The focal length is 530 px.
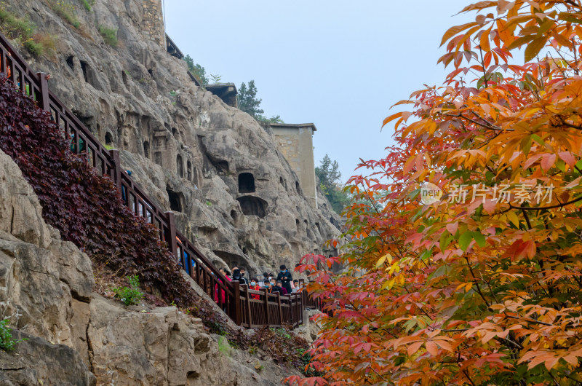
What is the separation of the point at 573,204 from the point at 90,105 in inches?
839

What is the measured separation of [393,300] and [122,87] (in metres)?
24.8

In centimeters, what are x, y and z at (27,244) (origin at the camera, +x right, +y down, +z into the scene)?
(-257, 50, 517)

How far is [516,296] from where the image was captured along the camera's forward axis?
3.40 m

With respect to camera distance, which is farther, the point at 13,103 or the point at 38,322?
the point at 13,103

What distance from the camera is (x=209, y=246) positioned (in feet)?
91.5

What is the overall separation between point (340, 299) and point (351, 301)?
20cm

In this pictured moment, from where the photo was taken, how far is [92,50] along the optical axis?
26406mm

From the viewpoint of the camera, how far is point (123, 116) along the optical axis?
25.2m

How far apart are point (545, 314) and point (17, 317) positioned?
13.5 ft

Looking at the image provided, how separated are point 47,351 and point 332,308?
10.6ft

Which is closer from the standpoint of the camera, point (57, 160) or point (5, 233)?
point (5, 233)

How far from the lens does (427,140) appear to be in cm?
365

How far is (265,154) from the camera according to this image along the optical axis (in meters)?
40.3

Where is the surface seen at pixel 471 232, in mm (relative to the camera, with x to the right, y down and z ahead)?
(876, 192, 2572)

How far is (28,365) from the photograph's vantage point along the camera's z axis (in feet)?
13.0

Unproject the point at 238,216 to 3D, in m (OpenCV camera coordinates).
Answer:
(-3.31, 1.51, 33.81)

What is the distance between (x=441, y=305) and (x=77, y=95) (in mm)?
20366

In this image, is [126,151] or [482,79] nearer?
[482,79]

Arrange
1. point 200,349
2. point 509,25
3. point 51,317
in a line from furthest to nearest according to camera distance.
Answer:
1. point 200,349
2. point 51,317
3. point 509,25

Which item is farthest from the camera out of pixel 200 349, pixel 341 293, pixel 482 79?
pixel 200 349

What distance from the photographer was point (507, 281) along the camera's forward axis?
3.76 meters

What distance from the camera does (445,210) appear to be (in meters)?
3.14
